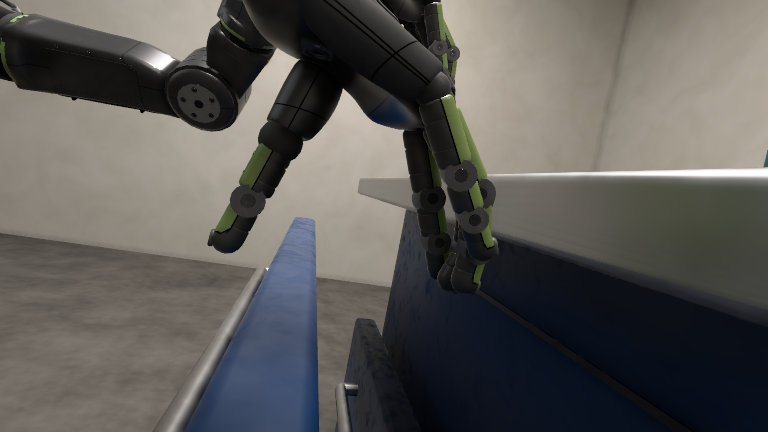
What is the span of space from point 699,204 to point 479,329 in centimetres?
48.1

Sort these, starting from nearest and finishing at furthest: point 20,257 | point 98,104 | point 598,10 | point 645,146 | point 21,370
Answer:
point 21,370 < point 20,257 < point 98,104 < point 645,146 < point 598,10

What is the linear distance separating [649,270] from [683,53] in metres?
3.838

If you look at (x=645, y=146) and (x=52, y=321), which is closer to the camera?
(x=52, y=321)

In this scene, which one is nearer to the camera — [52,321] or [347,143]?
[52,321]

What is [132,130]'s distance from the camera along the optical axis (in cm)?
295.1

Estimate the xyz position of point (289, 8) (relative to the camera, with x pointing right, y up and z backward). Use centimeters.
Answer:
(-3.7, 8.1, -14.7)

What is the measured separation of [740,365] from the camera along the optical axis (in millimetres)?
242

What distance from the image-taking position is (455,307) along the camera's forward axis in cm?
67.8

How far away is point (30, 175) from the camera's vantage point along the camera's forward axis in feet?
9.372

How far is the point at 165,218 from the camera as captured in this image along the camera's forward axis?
10.021 feet

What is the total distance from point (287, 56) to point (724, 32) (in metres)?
3.234

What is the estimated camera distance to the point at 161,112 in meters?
0.506

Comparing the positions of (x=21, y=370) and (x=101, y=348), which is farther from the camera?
(x=101, y=348)

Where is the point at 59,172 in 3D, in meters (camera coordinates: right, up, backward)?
(-2.477, 0.332, -2.889)

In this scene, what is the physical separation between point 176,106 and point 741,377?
0.603m

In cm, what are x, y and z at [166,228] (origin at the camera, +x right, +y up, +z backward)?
(-176.0, -10.1, -306.3)

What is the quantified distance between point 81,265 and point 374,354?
2541 millimetres

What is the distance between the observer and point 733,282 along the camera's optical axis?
11.9cm

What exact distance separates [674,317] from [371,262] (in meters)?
3.143

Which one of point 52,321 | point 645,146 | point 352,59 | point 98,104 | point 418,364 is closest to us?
point 352,59

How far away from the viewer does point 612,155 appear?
3.512 m

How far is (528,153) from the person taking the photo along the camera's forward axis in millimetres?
3568
